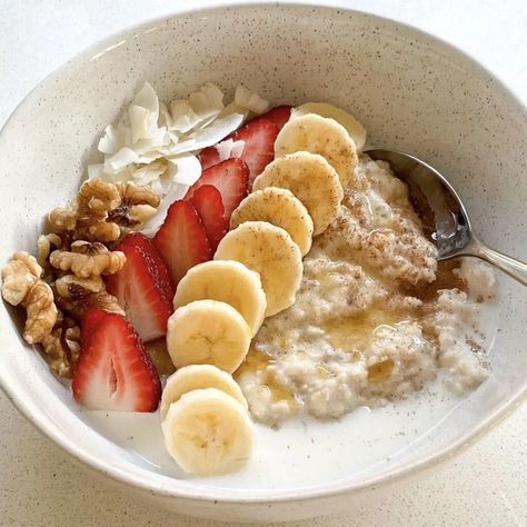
The width of the sliced banana pile at [251, 286] is 1.3 inches.
Along its longest axis, the coconut flake at [207, 136] measures 1.3 inches.
Out of the sliced banana pile at [251, 286] and the coconut flake at [207, 136], the one further from the camera is the coconut flake.
A gripper closing on the sliced strawberry at [115, 368] needs an opening of about 1.0 inches.
The overall length of the banana slice at [266, 260] works out to 1.3 inches.
distance from the coconut flake at [207, 136] to the sliced strawberry at [115, 368] is roughly 4.8 inches
